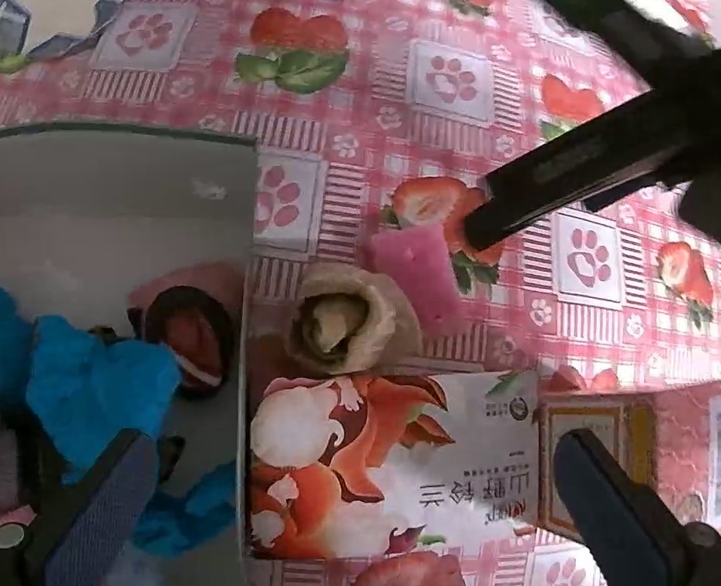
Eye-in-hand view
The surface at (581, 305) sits 327 mm from the camera.
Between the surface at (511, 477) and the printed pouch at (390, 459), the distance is 68 mm.
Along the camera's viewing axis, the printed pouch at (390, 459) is 213 mm out.
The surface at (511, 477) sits 225 mm from the camera.
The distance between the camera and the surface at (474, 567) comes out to 275 mm.
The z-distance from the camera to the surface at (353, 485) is 207 mm.
